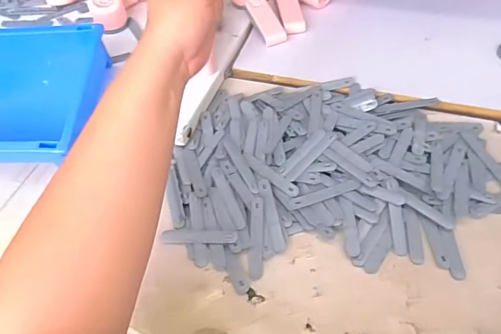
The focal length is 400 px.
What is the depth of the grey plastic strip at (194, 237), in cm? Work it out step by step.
Edges: (160, 236), (237, 237)
Actual size ≈ 9.3 cm
Size in pixels = √((237 - 160)² + (237 - 236)²) = 77 px
Depth = focal length × actual size / size in pixels = 400 × 9.3 / 77 = 48.3 cm
